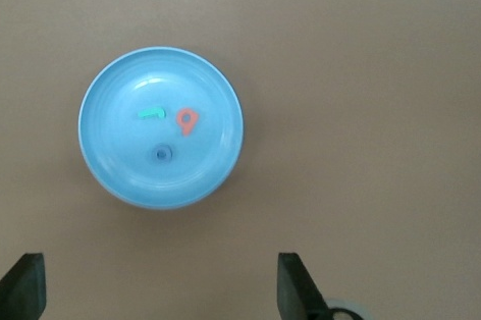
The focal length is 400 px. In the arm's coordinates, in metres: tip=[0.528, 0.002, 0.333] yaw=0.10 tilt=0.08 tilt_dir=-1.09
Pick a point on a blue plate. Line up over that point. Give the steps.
Blue plate: pixel (114, 164)
Spot straight below the gripper: (170, 118)
Gap right in the image ≈ -0.071 m
Gap up in the image ≈ -0.055 m
Image right, in the arm's axes = (cos(yaw), sin(yaw)) = (cos(0.10), sin(0.10)) = (0.995, 0.100)
Image up, in the arm's axes = (-sin(yaw), cos(yaw)) = (-0.100, 0.995)
Move = gap right * image right + gap up * image up = -0.071 * (0.995, 0.100) + (-0.055) * (-0.100, 0.995) = (-0.065, -0.062) m
Target = tip + move = (0.528, 0.002) + (-0.065, -0.062) = (0.463, -0.060) m
Distance to move = sqrt((-0.065)^2 + (-0.062)^2) = 0.090 m
Lined up to begin with (within 0.02 m)? 0.090 >= 0.02, so no
